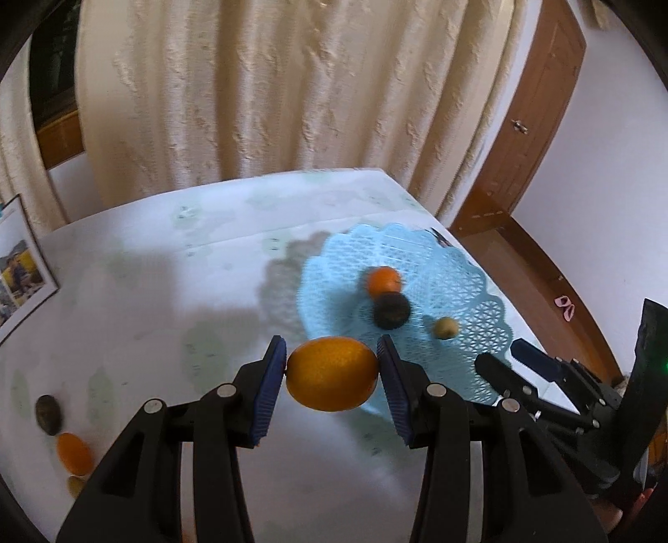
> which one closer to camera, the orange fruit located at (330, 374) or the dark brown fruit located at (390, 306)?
Comparing how far the orange fruit located at (330, 374) and the dark brown fruit located at (390, 306) are from the camera, the nearer is the orange fruit.
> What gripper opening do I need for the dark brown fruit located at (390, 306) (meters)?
The real-world width of the dark brown fruit located at (390, 306) is close to 0.036 m.
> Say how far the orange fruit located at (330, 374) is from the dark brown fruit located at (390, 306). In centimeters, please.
The 3D distance between the orange fruit located at (330, 374) and the dark brown fruit located at (390, 306) comes to 14.2 cm.
